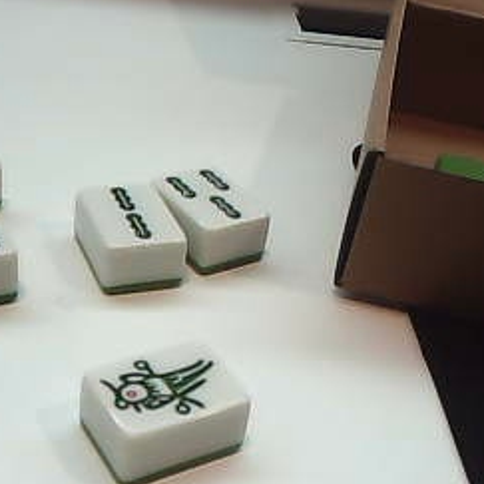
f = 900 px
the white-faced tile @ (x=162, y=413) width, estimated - 47 mm
